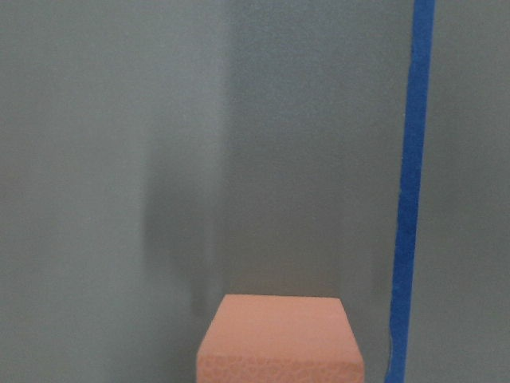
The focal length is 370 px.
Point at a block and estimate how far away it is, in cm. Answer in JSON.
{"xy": [263, 338], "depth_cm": 14.7}
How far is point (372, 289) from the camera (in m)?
0.19
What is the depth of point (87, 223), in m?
0.20
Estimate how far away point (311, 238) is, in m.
0.19
